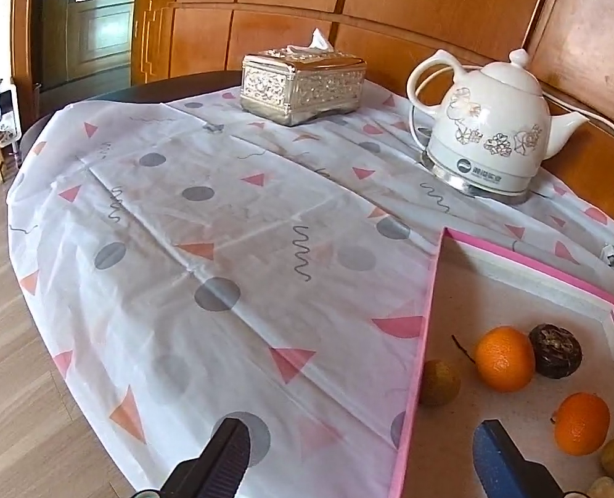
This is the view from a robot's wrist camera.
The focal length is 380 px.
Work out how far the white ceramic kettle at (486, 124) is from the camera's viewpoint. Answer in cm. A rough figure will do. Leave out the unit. 39
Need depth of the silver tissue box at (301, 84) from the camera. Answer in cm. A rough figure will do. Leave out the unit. 50
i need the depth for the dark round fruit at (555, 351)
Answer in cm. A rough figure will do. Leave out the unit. 21
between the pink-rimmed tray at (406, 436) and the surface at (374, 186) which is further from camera surface at (374, 186)
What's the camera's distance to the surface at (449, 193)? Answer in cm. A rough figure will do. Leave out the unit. 41
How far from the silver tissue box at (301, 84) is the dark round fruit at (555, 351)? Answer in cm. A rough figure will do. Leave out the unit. 45
